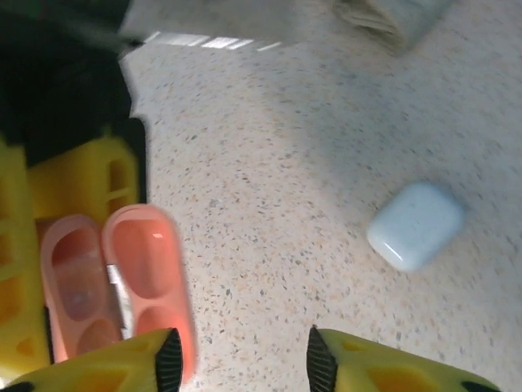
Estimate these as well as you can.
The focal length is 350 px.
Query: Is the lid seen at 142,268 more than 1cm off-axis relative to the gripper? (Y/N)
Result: Y
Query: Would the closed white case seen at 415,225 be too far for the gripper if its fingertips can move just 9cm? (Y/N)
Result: Y
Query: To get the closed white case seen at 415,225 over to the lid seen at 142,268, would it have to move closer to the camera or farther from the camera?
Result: Closer
